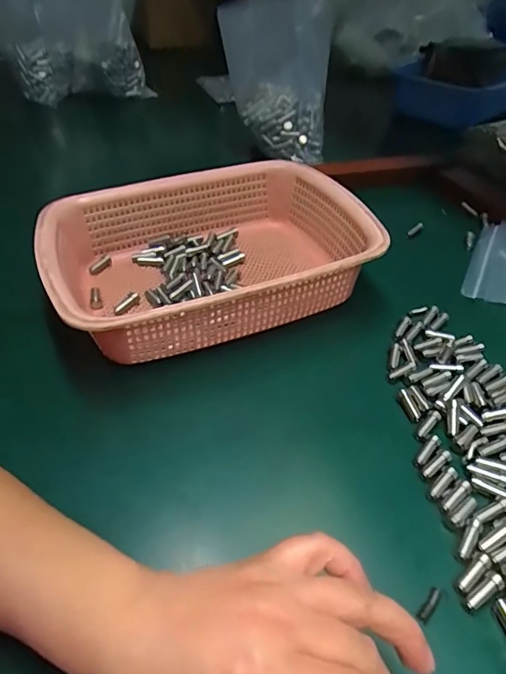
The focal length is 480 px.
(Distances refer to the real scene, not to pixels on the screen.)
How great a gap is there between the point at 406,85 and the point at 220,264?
0.58 metres

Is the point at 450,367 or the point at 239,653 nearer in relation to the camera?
the point at 239,653

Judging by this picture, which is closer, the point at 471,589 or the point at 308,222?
the point at 471,589

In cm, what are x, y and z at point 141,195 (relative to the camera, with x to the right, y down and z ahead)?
(-11.9, -15.1, 51.3)

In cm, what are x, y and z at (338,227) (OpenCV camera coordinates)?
(8.6, -11.0, 48.4)

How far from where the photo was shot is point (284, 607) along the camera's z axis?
0.638 feet

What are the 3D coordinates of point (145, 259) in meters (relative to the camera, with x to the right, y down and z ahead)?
(-0.116, -0.084, 0.520)

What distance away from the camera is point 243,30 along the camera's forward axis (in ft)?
1.94

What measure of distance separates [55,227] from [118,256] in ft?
0.24

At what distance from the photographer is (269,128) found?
689mm

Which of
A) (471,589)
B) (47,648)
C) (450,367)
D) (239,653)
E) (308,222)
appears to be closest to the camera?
(239,653)

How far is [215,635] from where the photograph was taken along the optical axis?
0.19m

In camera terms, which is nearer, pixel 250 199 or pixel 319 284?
pixel 319 284

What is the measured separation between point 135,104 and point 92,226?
2.180 feet

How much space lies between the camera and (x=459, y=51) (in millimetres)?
1088

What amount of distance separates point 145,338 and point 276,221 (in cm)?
27.4

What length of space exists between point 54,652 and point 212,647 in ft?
0.26

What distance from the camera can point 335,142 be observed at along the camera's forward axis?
118.7cm

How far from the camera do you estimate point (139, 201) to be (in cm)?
51.7

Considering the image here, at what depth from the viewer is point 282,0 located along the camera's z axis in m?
0.60

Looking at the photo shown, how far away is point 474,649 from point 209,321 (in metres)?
0.28

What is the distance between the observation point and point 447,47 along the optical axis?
3.559 ft

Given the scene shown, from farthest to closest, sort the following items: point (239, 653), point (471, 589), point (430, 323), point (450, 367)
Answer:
point (430, 323)
point (450, 367)
point (471, 589)
point (239, 653)
